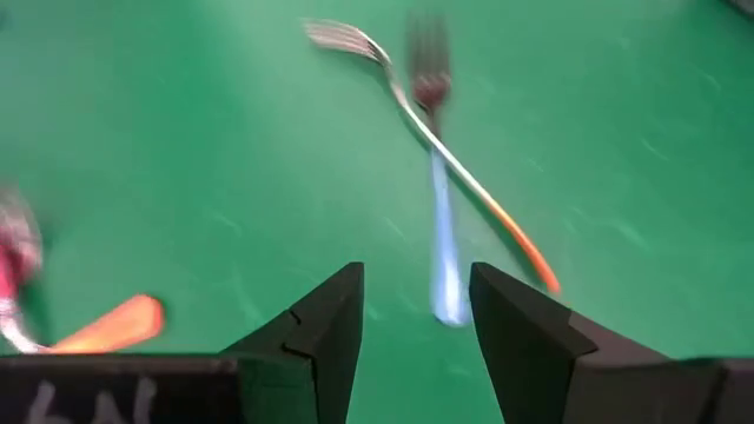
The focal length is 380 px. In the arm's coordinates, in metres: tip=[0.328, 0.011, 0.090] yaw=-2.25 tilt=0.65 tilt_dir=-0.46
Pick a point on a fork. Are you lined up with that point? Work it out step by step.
Fork: at (336, 35)
Spot straight below the gripper: (432, 298)
Gap right in the image ≈ -0.055 m
Gap up in the image ≈ 0.161 m
Image right, in the arm's axes = (cos(yaw), sin(yaw)) = (cos(-2.25), sin(-2.25)) = (-0.628, -0.778)
Image up, in the arm's axes = (-sin(yaw), cos(yaw)) = (0.778, -0.628)
Move = gap right · image right + gap up · image up = -0.055 · (-0.628, -0.778) + 0.161 · (0.778, -0.628) = (0.160, -0.058) m
New position = tip + move = (0.328, 0.011) + (0.160, -0.058) = (0.488, -0.047) m
Length of the move = √(0.160² + (-0.058)²) = 0.170 m
Lined up (within 0.02 m)? 0.170 ≥ 0.02, so no
